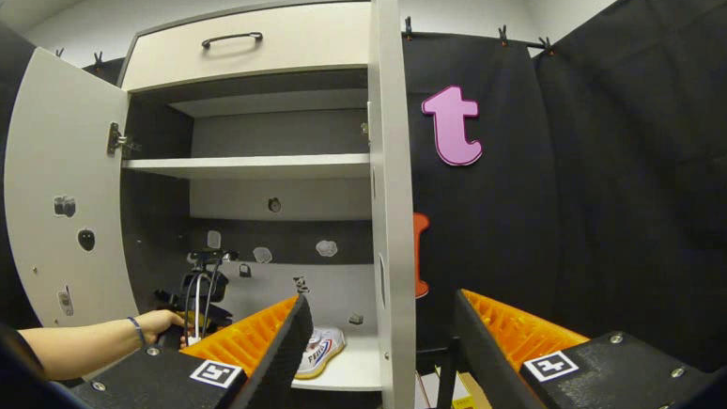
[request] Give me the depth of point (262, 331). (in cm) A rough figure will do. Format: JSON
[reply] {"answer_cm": 12}
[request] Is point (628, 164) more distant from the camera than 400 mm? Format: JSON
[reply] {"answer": true}
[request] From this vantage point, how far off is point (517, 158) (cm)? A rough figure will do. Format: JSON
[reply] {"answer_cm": 86}
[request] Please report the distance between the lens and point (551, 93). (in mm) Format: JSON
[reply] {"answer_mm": 870}
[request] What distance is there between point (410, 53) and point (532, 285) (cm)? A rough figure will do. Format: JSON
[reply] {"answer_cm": 99}
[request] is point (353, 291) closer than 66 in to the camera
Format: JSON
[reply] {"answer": true}
